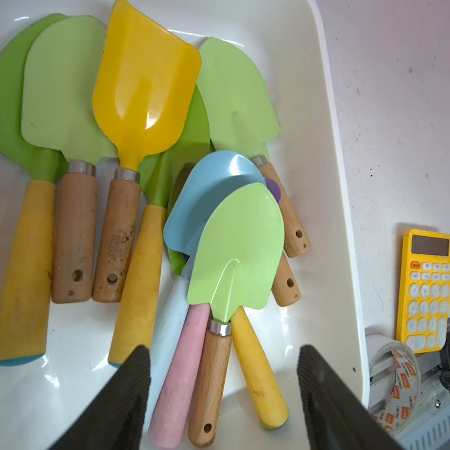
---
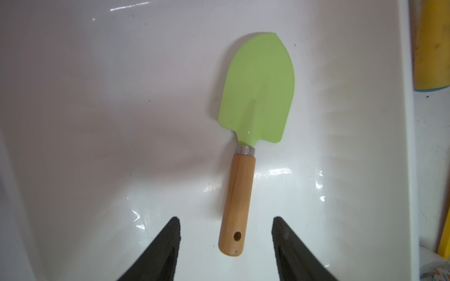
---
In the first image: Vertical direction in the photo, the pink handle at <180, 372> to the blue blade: up.
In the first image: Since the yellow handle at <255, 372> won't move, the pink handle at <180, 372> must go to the right in the image to meet it.
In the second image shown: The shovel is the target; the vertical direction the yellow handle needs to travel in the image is up.
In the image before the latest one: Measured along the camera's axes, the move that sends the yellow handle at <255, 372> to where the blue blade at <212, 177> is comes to 3 cm left, 15 cm up and 2 cm back.
